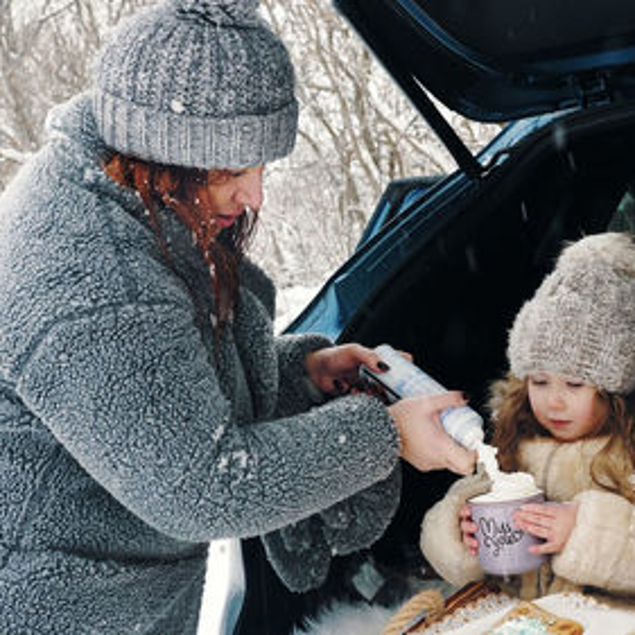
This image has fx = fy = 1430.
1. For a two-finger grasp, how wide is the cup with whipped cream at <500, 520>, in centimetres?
9
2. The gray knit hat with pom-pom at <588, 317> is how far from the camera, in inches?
83
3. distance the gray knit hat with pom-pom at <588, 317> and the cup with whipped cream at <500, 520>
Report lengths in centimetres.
38
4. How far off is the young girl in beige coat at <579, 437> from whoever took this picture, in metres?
2.14
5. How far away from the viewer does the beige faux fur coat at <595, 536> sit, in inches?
77
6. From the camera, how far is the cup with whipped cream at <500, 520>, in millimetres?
1869
